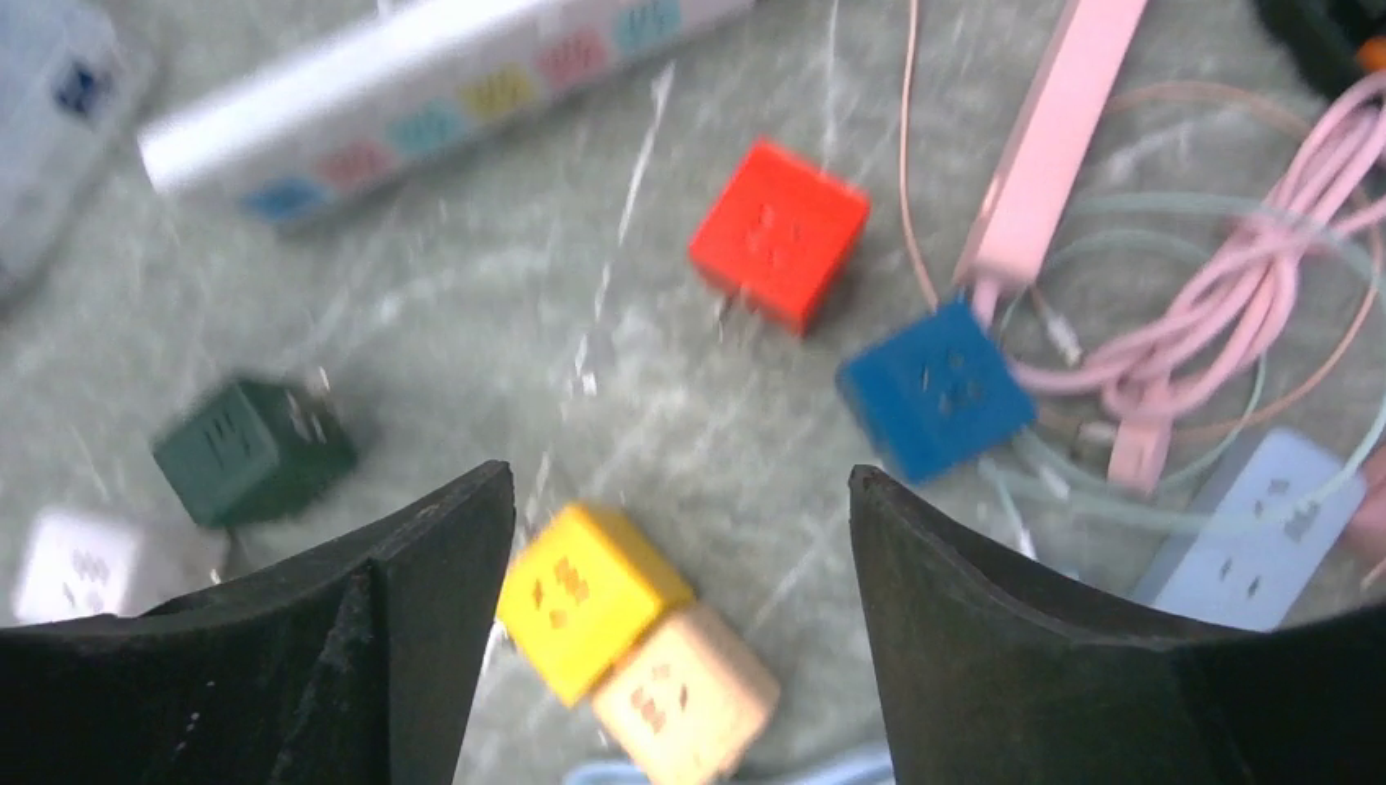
Left/right direction to push the white power strip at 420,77 to the red cube socket at 772,244: right.
The red cube socket at 772,244, as compared with the dark green cube socket at 252,457, is found further to the right in the image.
The way the red cube socket at 772,244 must go, vertically in the frame, to land at the white power strip is up.
Toward the dark green cube socket at 252,457, the white power strip must move in the image in this vertical direction: down.
